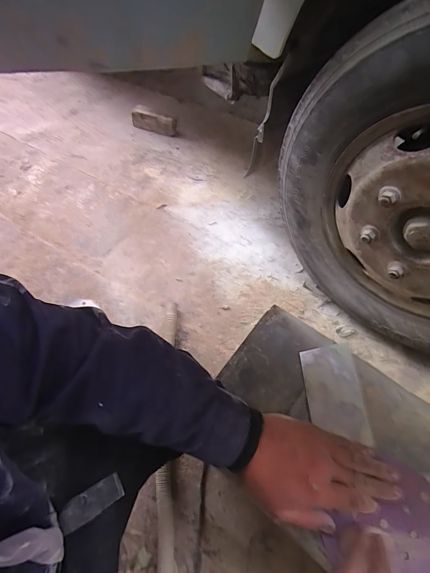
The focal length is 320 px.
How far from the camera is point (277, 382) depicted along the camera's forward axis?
0.461 meters

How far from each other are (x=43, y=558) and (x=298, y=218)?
2.525 ft

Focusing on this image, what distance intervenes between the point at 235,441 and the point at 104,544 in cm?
20.5

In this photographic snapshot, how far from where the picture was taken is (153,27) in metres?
0.511

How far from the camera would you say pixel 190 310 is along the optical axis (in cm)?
93.6

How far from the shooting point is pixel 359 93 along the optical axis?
1.733 ft

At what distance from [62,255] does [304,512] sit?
102.0 cm

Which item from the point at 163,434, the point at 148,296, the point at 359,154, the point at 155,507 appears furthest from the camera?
the point at 148,296

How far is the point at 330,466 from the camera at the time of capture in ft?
1.191

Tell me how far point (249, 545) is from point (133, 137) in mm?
1632

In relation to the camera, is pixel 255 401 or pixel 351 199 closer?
pixel 255 401

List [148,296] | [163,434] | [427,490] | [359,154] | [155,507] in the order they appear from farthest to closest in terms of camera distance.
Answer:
1. [148,296]
2. [155,507]
3. [359,154]
4. [427,490]
5. [163,434]

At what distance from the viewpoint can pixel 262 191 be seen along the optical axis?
4.257 feet

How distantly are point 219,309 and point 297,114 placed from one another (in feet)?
1.747

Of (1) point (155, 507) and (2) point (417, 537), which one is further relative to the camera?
(1) point (155, 507)

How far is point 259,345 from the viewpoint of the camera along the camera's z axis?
1.598ft

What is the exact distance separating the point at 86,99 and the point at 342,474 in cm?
216.8

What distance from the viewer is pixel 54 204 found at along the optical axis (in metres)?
1.234

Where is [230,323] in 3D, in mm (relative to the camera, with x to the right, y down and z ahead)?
(45, 107, 910)

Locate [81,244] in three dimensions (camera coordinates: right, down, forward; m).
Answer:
(-0.463, -0.145, 1.097)

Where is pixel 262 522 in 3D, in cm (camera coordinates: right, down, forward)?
(10.1, 49.9, 66.9)

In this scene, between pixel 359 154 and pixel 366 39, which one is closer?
pixel 366 39

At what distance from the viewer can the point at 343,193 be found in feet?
2.275
